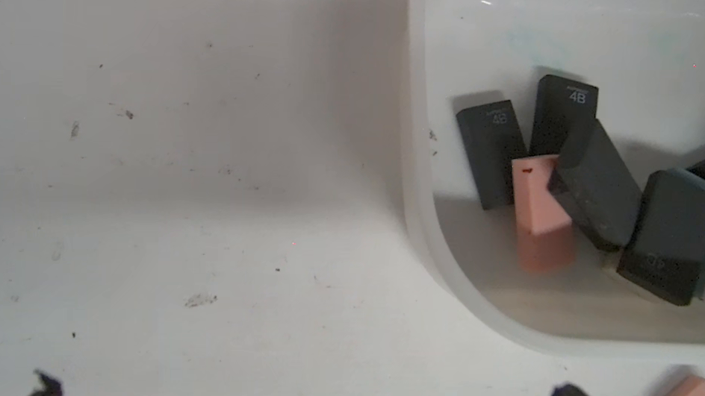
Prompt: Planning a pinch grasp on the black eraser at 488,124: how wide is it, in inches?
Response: I'd estimate 1.0 in.

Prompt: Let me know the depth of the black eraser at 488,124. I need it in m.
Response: That's 0.228 m.

